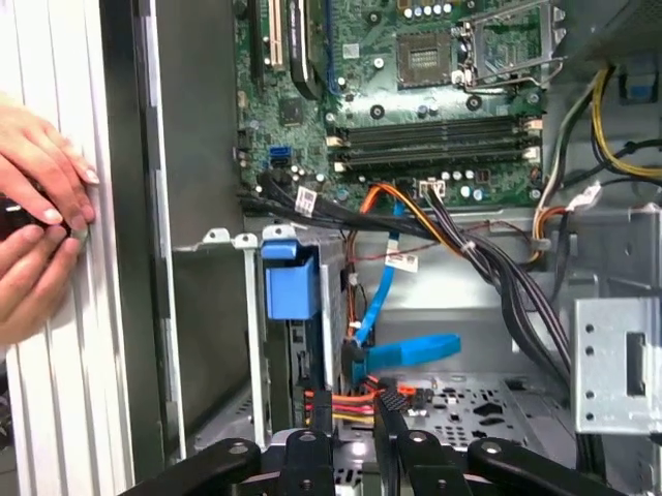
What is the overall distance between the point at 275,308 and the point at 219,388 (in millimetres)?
121

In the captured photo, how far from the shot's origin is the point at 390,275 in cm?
28.8

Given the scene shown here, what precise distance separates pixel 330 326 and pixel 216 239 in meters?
0.07

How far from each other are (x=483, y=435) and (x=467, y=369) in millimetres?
91

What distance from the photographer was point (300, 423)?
21.7 cm

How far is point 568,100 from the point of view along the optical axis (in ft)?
1.03

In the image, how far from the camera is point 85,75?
15.88 inches

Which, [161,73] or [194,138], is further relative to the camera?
[194,138]

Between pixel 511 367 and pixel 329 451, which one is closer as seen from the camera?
pixel 329 451

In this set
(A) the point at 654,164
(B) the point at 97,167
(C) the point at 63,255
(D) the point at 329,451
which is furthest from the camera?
(B) the point at 97,167

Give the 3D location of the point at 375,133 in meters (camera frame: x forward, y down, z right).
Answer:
(0.328, -0.095, 0.038)

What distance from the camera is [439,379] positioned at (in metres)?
0.35

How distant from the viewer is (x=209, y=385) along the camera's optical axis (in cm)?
27.8

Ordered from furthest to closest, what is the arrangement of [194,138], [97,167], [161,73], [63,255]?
1. [97,167]
2. [63,255]
3. [194,138]
4. [161,73]

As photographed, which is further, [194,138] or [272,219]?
[272,219]

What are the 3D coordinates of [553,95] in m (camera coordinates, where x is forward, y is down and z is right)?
(0.317, -0.123, 0.176)

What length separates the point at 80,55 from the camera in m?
0.40

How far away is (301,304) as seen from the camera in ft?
0.69

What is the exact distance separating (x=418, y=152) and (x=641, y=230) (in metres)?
0.17

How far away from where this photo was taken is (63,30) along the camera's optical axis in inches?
15.94

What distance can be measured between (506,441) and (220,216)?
0.24 meters

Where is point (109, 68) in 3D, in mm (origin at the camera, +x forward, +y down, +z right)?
(202, -91, -109)

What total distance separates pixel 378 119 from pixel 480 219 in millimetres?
116
